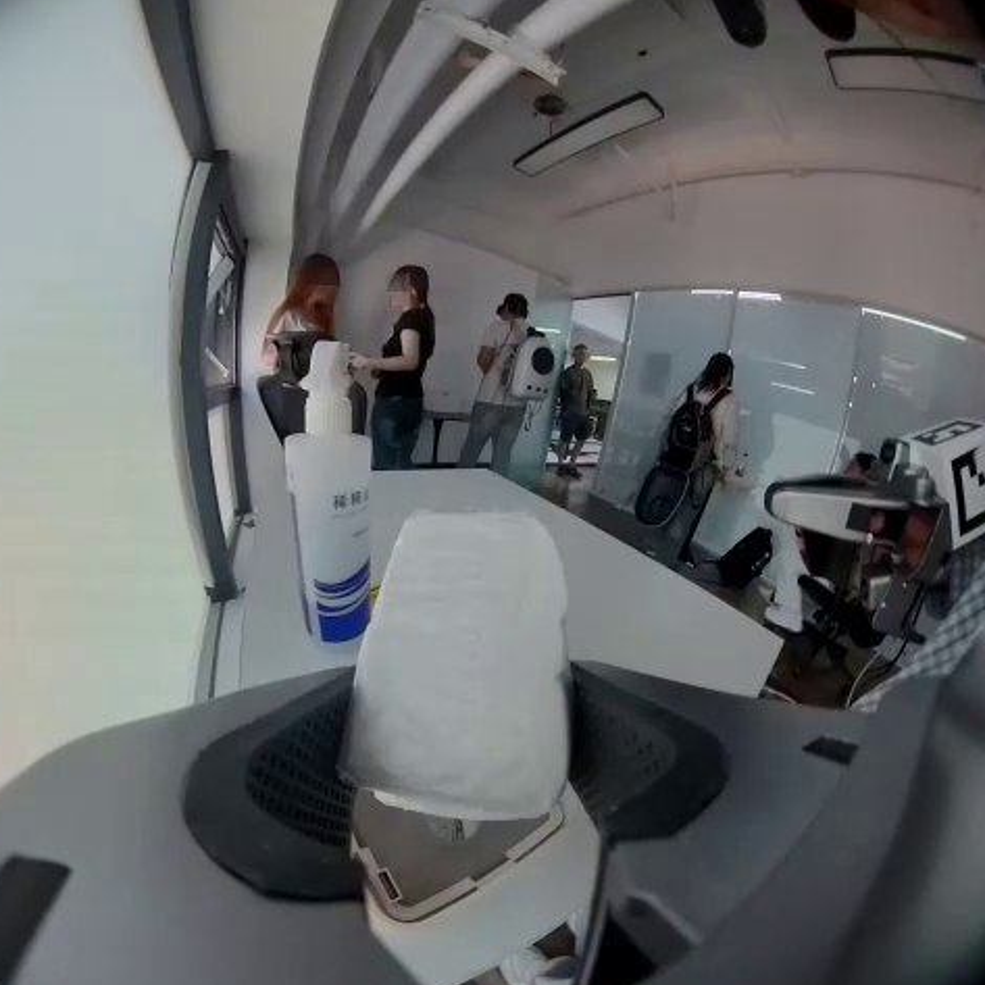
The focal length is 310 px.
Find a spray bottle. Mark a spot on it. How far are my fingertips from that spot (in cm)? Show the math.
Where the fingertips would meet: pixel (488, 657), depth ≈ 11.0 cm
Spray bottle: pixel (327, 463), depth ≈ 18.7 cm
Forward = object depth − fingertip depth = 18.7 − 11.0 = 7.7 cm
Right of the fingertips ≈ -9.5 cm
Down from the fingertips ≈ -8.5 cm
Straight-line distance = √(forward² + right² + down²) = √(7.7² + (-9.5)² + (-8.5)²) = 14.9 cm
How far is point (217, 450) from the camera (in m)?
1.435
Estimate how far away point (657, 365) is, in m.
2.742
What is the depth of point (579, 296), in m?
3.289
